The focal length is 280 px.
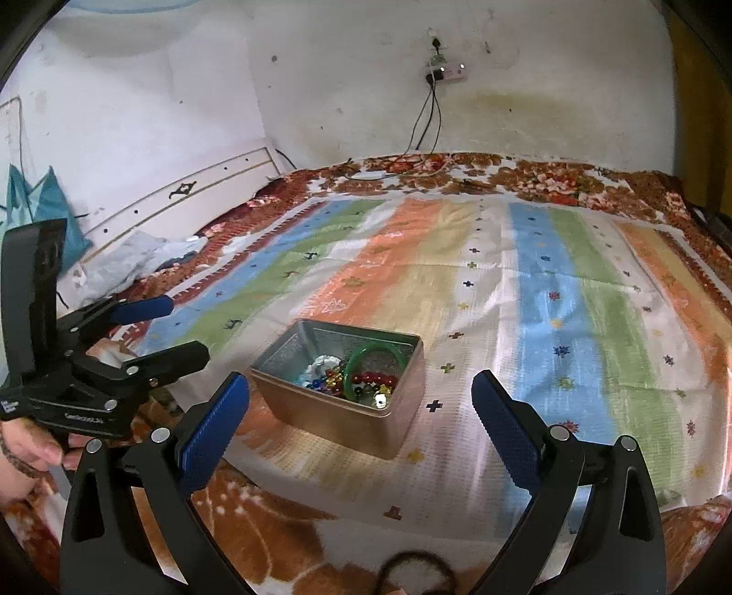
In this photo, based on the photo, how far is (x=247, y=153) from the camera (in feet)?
3.916

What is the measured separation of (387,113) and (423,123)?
0.546ft

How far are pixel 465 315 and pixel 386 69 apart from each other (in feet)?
3.719

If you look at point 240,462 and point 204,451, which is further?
point 240,462

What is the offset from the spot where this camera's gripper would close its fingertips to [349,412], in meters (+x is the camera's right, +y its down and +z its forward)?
(-0.013, 0.045, 0.064)

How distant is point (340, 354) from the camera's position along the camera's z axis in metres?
0.308

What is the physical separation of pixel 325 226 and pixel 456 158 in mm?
665

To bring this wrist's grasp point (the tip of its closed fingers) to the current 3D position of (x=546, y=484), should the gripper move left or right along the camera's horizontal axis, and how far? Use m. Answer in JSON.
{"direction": "right", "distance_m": 0.045}

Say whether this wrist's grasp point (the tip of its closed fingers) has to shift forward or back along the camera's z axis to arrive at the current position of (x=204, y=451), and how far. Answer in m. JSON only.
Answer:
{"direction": "back", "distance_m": 0.060}

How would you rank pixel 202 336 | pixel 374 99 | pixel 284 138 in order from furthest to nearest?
pixel 284 138 → pixel 374 99 → pixel 202 336

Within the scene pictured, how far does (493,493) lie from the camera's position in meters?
0.165

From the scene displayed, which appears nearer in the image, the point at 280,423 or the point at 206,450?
the point at 206,450

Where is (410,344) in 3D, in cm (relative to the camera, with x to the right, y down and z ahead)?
(4.1, 4.0, 25.1)

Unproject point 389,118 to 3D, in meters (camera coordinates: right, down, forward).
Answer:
(0.107, -0.794, 1.043)

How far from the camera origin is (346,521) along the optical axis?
0.163 metres

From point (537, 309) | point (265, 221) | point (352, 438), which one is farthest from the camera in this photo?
point (265, 221)

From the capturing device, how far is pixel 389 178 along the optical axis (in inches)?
40.53

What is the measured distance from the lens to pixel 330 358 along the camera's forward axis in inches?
12.37

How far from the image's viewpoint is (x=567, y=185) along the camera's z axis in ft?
2.390

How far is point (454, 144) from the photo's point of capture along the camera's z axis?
101.1 centimetres

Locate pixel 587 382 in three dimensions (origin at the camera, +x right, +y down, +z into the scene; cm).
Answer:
(24.3, 9.1, 22.7)

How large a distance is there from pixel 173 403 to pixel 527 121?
130.6cm

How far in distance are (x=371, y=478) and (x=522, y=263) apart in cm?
41.7

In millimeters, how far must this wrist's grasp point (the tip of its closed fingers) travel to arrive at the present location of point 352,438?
117

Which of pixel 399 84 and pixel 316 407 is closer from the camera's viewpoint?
pixel 316 407

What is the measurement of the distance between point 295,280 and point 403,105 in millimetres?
964

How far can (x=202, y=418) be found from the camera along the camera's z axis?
0.075 metres
